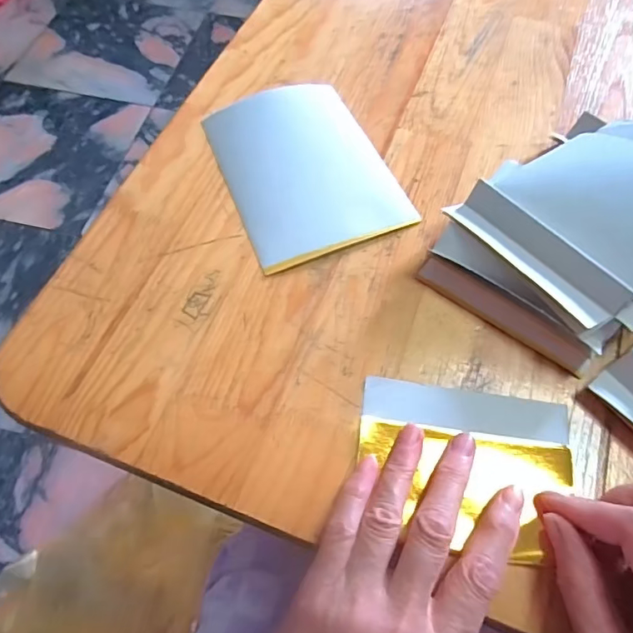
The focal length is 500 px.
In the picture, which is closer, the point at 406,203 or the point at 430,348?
the point at 430,348

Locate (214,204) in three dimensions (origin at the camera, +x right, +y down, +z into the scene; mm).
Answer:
(-73, -80, 355)

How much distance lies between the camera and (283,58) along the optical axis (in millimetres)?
429

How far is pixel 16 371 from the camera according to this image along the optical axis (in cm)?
29.0

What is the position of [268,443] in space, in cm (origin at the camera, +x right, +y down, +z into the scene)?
(-2.7, 7.0, 27.5)

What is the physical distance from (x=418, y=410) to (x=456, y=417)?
0.071ft

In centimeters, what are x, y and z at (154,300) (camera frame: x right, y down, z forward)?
(-10.3, -1.0, 31.7)

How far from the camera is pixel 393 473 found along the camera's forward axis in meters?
0.254

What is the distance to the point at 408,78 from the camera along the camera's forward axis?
419 mm

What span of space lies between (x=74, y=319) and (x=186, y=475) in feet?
0.402

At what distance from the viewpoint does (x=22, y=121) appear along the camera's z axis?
3.894 feet

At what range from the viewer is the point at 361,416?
0.281m

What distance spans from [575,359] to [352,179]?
0.628 ft

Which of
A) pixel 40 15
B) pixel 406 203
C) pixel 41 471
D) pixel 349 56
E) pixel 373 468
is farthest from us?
pixel 40 15

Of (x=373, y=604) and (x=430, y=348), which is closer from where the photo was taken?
(x=373, y=604)

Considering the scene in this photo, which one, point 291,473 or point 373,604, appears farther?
point 291,473

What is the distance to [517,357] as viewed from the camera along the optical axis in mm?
302

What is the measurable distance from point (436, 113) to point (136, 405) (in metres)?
0.315

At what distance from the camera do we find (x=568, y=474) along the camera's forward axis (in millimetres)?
267

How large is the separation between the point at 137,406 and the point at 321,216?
17.4cm

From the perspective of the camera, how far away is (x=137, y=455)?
0.270 meters

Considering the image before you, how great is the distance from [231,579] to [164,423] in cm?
12.4

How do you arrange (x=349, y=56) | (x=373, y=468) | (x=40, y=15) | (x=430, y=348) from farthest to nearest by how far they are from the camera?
(x=40, y=15) → (x=349, y=56) → (x=430, y=348) → (x=373, y=468)
